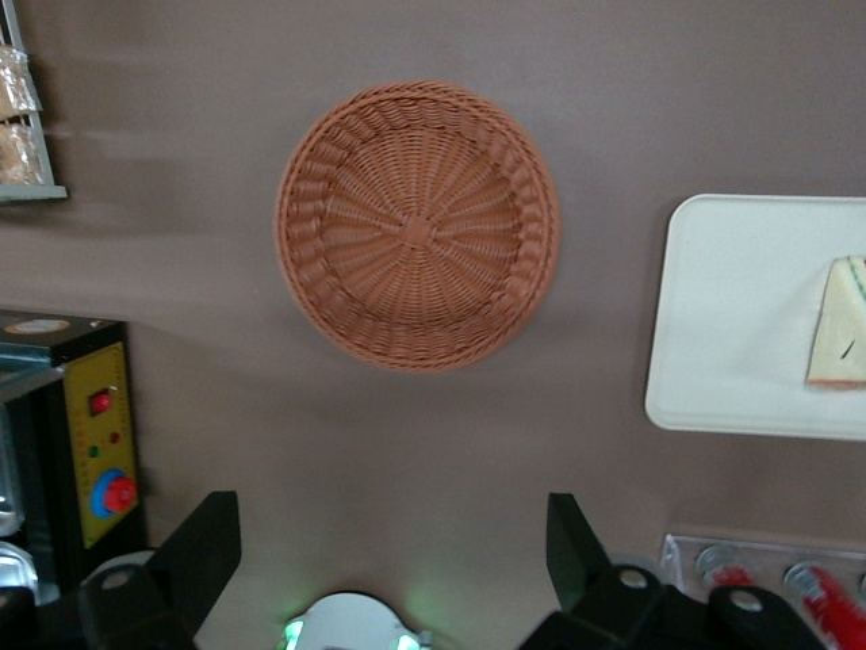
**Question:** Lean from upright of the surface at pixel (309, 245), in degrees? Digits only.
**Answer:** 36

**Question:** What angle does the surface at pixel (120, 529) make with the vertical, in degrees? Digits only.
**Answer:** 2

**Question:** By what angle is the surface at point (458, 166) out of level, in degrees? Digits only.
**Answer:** 1

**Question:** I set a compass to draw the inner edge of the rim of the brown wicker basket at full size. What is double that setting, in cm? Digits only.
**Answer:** 27.4

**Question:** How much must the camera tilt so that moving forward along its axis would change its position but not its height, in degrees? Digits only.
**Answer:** 75

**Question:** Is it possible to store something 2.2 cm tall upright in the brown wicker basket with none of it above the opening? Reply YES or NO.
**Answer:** YES

